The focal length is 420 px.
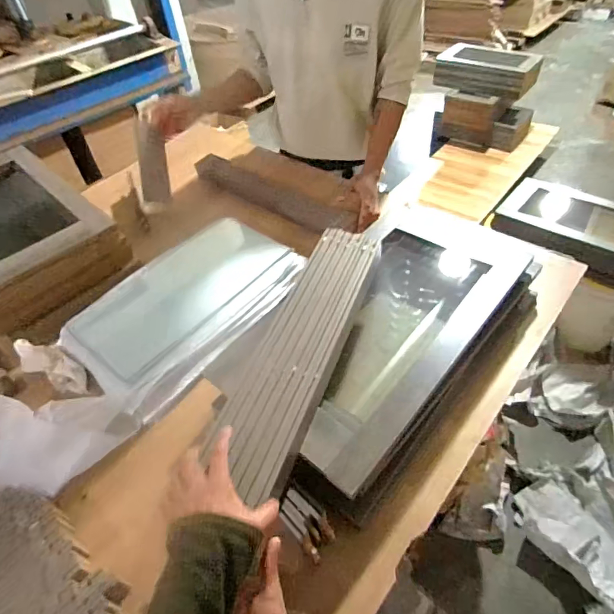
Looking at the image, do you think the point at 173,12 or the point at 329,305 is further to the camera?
the point at 173,12

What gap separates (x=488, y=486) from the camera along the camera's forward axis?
135.7 centimetres

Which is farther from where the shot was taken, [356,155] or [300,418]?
[356,155]

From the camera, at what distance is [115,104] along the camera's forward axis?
2225 mm

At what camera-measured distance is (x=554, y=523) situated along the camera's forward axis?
1.307 meters

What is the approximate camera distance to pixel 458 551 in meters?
1.347

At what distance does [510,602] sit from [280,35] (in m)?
1.651

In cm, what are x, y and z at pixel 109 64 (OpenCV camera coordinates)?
(-103.7, -127.4, 222.7)

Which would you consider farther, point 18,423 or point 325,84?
point 325,84

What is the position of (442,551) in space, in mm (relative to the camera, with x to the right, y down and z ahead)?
(440, 792, 1374)

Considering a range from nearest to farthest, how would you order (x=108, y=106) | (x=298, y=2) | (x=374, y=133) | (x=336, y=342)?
(x=336, y=342) → (x=298, y=2) → (x=374, y=133) → (x=108, y=106)

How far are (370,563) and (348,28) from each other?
102.6 cm

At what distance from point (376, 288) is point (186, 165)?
81.4 centimetres

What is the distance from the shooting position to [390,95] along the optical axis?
1.047 m

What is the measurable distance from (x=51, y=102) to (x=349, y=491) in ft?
7.877

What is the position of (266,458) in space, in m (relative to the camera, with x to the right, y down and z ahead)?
(-0.049, 0.181, 0.507)

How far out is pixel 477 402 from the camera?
2.167 ft

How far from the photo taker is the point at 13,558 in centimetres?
54.5

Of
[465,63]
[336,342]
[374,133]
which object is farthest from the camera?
[465,63]

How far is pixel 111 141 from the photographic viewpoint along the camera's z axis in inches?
89.16

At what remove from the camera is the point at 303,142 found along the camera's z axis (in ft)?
3.673

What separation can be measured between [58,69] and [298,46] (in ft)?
6.441

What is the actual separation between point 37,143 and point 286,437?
211.5cm
